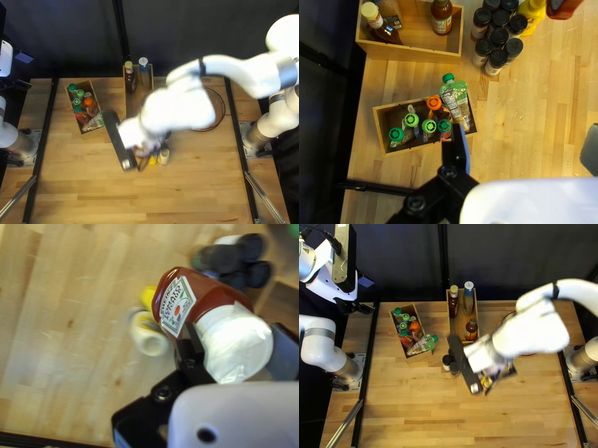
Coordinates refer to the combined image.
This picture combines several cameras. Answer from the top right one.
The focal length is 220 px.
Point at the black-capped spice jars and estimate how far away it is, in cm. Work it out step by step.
Position in the image: (500, 37)
Edge pixels: (496, 27), (503, 46)
Span in pixels = √((503 − 496)² + (46 − 27)²) = 20 px
Real span ≈ 5.0 cm
Depth = focal length × real span ÷ span in pixels = 220 × 5.0 ÷ 20 = 55.0 cm
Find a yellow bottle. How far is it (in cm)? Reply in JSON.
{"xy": [532, 17], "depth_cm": 55.4}
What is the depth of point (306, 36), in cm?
64.8
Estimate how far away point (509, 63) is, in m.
0.650
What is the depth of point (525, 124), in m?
0.631
